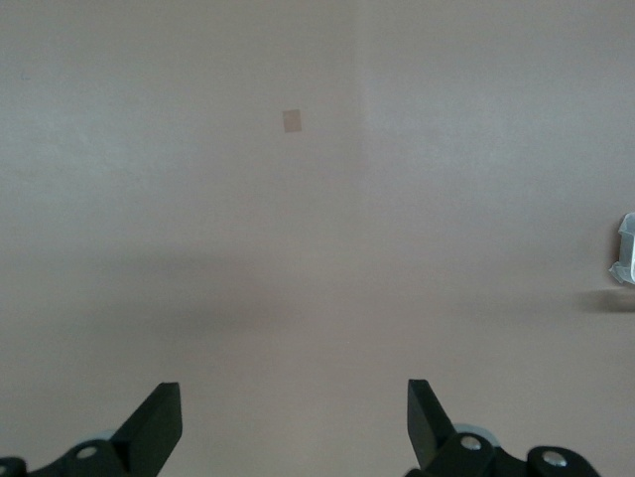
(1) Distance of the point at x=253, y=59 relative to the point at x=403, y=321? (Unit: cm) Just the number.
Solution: 42.7
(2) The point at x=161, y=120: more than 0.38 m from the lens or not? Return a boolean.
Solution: True
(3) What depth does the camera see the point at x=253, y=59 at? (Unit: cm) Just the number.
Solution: 51.9
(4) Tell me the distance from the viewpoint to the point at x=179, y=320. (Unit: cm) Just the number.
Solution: 57.0
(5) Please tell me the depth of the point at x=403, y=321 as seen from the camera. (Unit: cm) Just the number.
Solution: 57.2
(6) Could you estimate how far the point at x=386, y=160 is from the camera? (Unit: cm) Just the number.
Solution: 53.9
